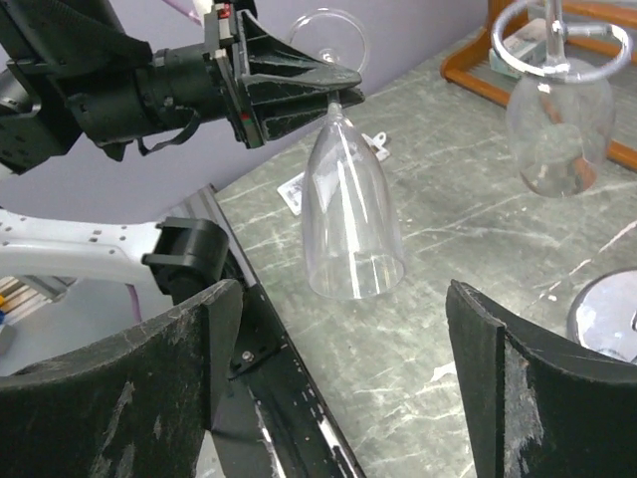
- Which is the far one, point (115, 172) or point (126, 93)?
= point (115, 172)
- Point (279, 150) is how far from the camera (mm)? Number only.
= 796
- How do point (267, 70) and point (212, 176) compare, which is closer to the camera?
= point (267, 70)
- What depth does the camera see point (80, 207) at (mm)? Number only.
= 731
